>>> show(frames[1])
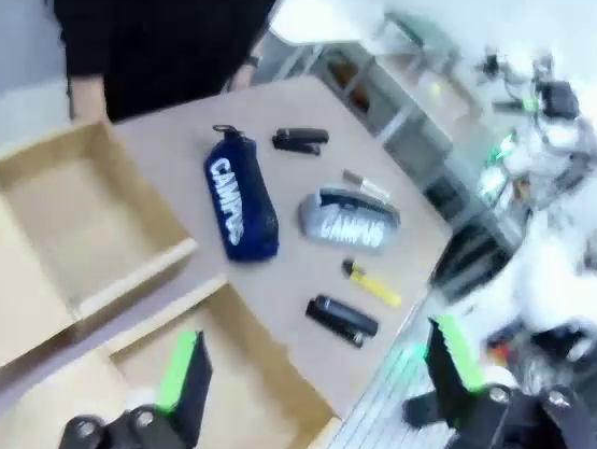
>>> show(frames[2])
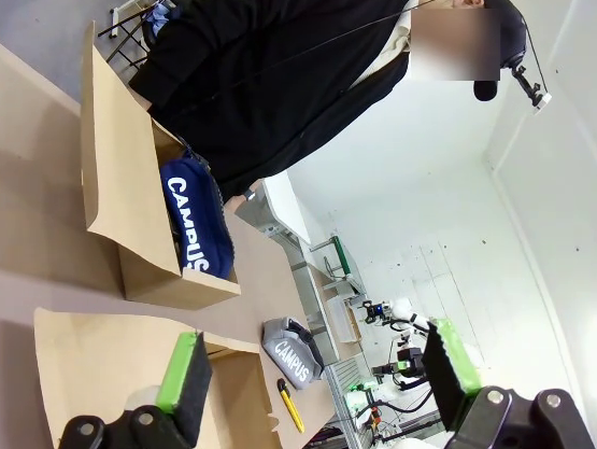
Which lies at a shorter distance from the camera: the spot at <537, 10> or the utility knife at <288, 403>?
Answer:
The utility knife at <288, 403>.
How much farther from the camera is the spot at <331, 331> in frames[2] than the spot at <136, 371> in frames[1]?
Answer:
1.700 m.
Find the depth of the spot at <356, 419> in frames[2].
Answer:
1.951 m.
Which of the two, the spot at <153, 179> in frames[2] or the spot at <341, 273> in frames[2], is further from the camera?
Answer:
The spot at <341, 273> in frames[2].
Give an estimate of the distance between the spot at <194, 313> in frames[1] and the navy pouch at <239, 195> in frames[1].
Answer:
0.197 m.
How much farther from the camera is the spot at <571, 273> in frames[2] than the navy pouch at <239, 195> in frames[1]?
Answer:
2.071 m.
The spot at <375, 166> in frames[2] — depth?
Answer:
3.683 m.
